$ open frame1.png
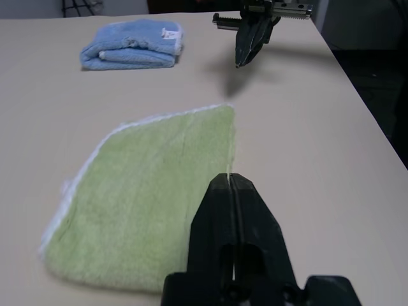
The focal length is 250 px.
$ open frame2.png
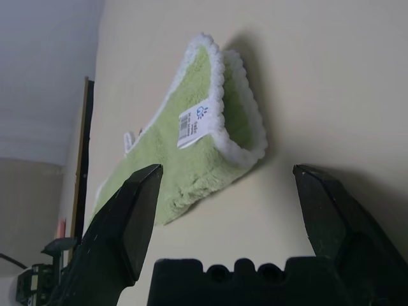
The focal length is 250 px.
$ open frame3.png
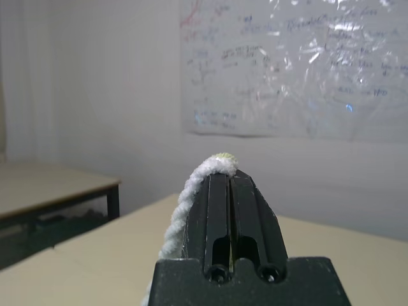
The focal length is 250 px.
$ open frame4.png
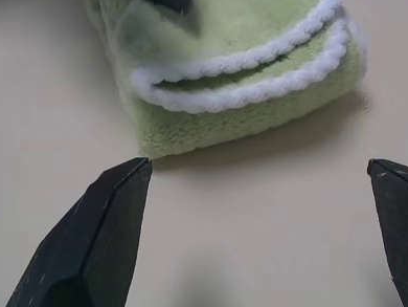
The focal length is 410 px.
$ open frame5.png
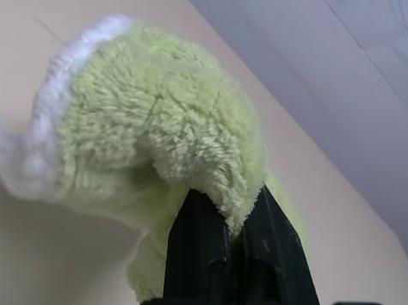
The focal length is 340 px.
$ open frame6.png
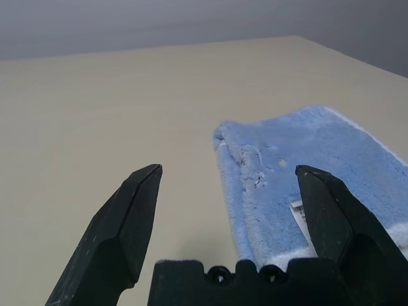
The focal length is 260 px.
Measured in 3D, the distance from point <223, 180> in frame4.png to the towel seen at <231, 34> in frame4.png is seven centimetres.
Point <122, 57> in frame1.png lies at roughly forty-two centimetres from the camera.
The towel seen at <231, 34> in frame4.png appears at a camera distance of nineteen centimetres.
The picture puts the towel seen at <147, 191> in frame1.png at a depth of twenty centimetres.
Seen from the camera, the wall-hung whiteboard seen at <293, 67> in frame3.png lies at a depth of one hundred thirteen centimetres.
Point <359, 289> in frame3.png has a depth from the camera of fifty-seven centimetres.
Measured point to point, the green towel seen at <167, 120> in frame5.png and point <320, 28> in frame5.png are eighty-two centimetres apart.
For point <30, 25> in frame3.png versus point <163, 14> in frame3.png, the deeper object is point <30, 25> in frame3.png.
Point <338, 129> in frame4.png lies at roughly twenty-two centimetres from the camera.
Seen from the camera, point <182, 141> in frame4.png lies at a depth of nineteen centimetres.
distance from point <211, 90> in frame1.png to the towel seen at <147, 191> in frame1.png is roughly twenty-one centimetres
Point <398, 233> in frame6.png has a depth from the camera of twelve centimetres.
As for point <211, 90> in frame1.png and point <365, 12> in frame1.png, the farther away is point <365, 12> in frame1.png.
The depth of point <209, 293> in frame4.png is sixteen centimetres.
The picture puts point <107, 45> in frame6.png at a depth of eighty-one centimetres.
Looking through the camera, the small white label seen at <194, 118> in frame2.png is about seventeen centimetres away.
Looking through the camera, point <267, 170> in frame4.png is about twenty centimetres away.
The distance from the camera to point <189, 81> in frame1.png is thirty-nine centimetres.
